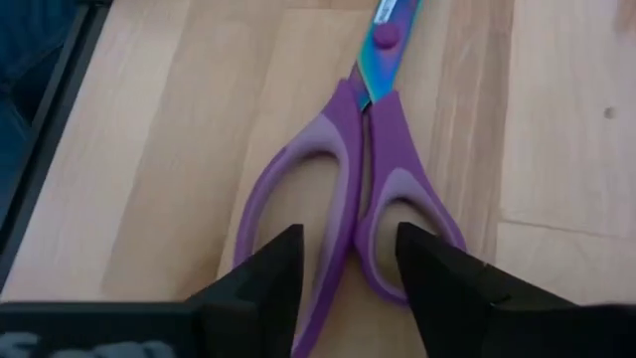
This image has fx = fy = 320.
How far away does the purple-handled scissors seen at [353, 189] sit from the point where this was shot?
4.1 in.

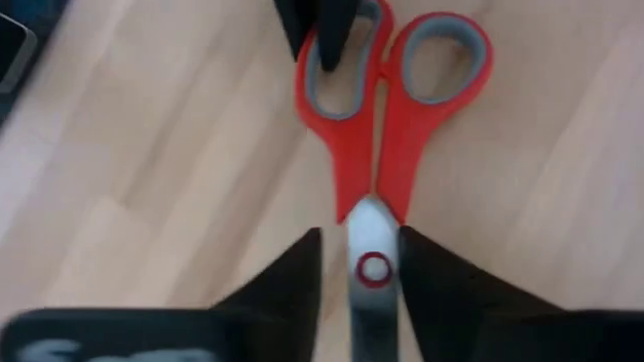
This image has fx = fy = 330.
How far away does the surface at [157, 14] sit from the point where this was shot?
7.6 in.

